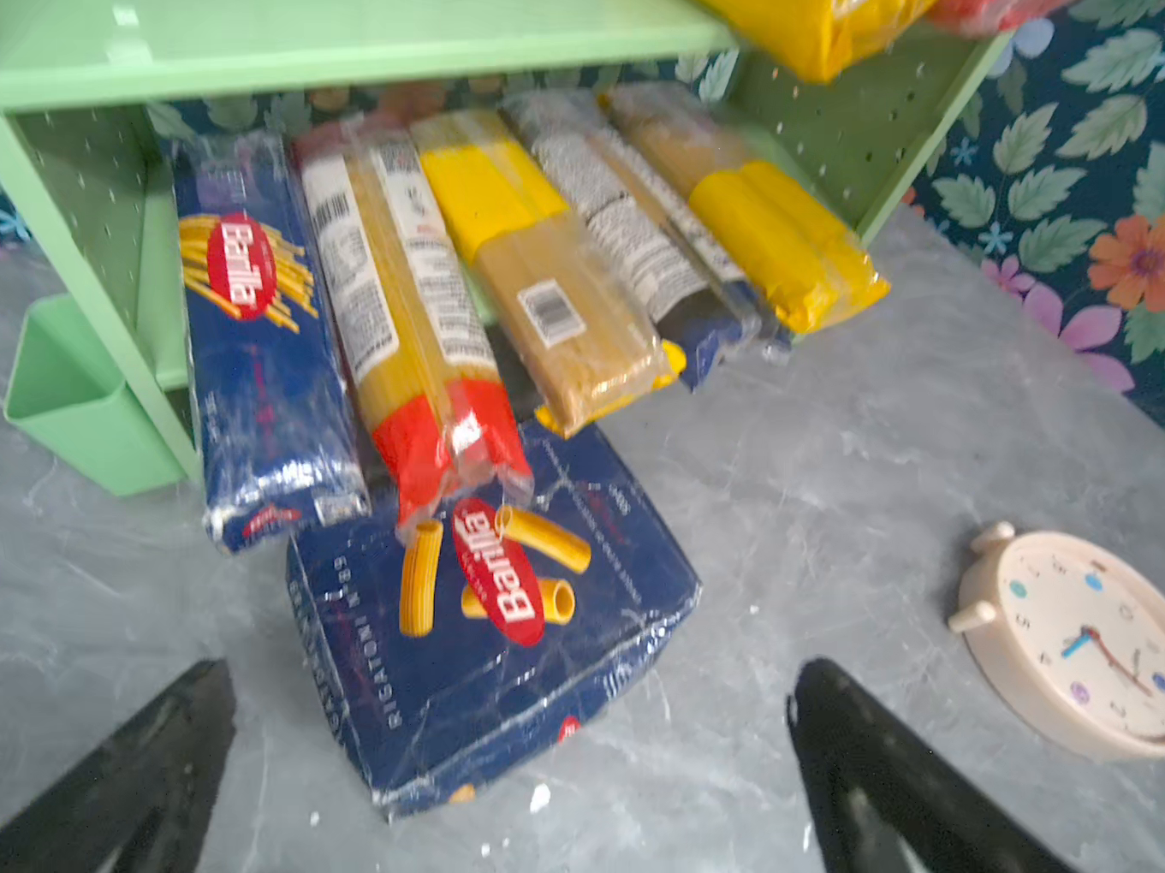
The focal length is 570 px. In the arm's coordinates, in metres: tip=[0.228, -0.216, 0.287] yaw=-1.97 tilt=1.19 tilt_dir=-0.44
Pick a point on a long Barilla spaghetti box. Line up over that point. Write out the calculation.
Long Barilla spaghetti box: pixel (268, 376)
Where the gripper would land: (463, 846)
Error right in the picture: about -0.100 m
Error up in the picture: about 0.148 m
Picture right, in the arm's axes = (cos(yaw), sin(yaw)) = (cos(-1.97), sin(-1.97)) = (-0.389, -0.921)
Picture up, in the arm's axes = (-sin(yaw), cos(yaw)) = (0.921, -0.389)
Move = error right * picture right + error up * picture up = -0.100 * (-0.389, -0.921) + 0.148 * (0.921, -0.389) = (0.175, 0.035) m
New position = tip + move = (0.228, -0.216) + (0.175, 0.035) = (0.403, -0.181) m
Distance to move = sqrt(0.175^2 + 0.035^2) = 0.178 m
Already lined up (within 0.02 m)? 0.178 >= 0.02, so no
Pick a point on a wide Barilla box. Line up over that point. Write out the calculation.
Wide Barilla box: pixel (478, 636)
Where the gripper would land: (463, 846)
Error right in the picture: about 0.002 m
Error up in the picture: about 0.077 m
Picture right, in the arm's axes = (cos(yaw), sin(yaw)) = (cos(-1.97), sin(-1.97)) = (-0.389, -0.921)
Picture up, in the arm's axes = (-sin(yaw), cos(yaw)) = (0.921, -0.389)
Move = error right * picture right + error up * picture up = 0.002 * (-0.389, -0.921) + 0.077 * (0.921, -0.389) = (0.070, -0.032) m
New position = tip + move = (0.228, -0.216) + (0.070, -0.032) = (0.298, -0.248) m
Distance to move = sqrt(0.070^2 + (-0.032)^2) = 0.077 m
Already lined up (within 0.02 m)? 0.077 >= 0.02, so no
